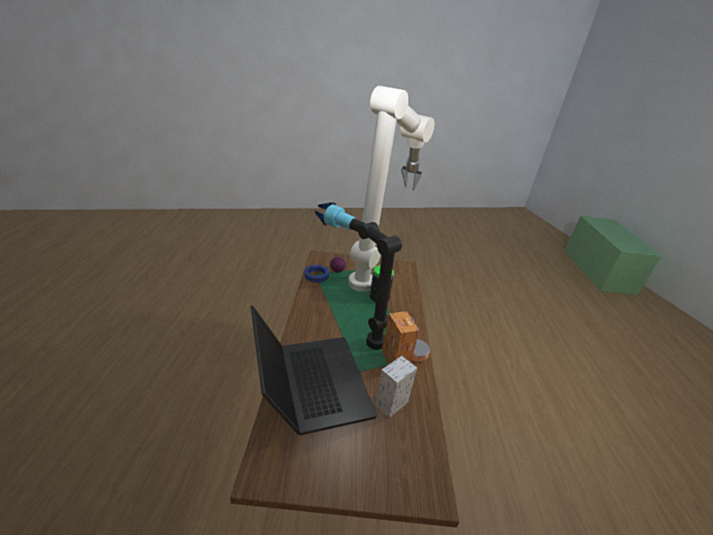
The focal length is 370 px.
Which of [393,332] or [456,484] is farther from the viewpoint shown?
[456,484]

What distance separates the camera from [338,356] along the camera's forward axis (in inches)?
49.14

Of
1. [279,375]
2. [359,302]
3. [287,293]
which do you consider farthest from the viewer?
[287,293]

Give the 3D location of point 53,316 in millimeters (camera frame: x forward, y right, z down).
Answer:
(2302, -1887, 303)

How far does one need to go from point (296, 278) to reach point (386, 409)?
1.956 m

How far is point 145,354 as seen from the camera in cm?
212.0

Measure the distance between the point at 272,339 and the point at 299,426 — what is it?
0.933ft

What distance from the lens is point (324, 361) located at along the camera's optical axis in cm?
122.0

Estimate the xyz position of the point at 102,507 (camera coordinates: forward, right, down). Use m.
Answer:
(1.450, -0.999, 0.943)

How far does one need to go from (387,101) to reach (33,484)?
2.025 meters

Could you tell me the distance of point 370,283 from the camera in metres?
1.594

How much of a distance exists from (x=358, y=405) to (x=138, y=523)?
1073 millimetres

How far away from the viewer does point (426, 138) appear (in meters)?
1.410

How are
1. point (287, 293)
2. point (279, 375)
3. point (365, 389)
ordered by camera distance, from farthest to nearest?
point (287, 293) → point (365, 389) → point (279, 375)

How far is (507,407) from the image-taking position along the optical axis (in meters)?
2.063

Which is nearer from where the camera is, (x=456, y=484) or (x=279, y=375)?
(x=279, y=375)

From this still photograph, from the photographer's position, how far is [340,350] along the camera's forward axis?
127.0 cm

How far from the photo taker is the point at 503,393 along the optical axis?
214.6 centimetres

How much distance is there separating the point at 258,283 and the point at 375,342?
68.43 inches

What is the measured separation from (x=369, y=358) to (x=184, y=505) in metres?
1.002

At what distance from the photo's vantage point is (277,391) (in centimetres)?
97.0

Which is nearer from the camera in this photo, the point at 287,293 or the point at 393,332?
the point at 393,332

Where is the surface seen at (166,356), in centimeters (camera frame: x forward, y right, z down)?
(212.4, -109.5, 51.0)
